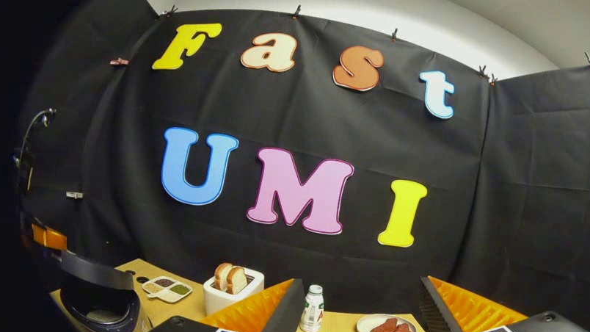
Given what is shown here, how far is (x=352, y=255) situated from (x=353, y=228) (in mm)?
129

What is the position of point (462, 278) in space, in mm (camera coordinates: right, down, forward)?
(710, 584, 739)

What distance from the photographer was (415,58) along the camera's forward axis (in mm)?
945

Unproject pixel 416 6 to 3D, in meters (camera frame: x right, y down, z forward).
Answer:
(0.693, -1.250, 1.078)

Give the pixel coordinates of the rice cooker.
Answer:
(100, 302)

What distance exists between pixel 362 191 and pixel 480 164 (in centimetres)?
63.0

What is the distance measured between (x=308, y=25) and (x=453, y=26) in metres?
0.99

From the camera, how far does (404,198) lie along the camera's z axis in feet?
2.81

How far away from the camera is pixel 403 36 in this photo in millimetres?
1024

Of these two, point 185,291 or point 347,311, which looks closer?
point 185,291

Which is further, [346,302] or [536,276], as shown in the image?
[346,302]

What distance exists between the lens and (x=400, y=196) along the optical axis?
2.812 feet

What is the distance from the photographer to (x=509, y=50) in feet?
3.30

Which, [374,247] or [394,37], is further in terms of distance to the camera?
[394,37]

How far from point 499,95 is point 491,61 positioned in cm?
41.3

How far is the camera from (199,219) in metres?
0.86

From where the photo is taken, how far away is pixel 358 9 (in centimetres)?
105.8

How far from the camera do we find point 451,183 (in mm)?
860
